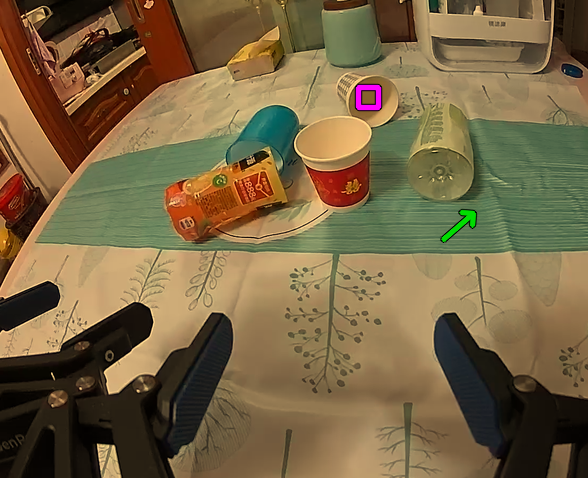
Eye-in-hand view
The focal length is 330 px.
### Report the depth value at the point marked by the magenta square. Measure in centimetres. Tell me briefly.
Its depth is about 38.7 cm.

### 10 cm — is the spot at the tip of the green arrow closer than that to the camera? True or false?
False

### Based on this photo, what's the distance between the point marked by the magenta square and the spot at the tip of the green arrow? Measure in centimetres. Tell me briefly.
It comes to 20.9 cm.

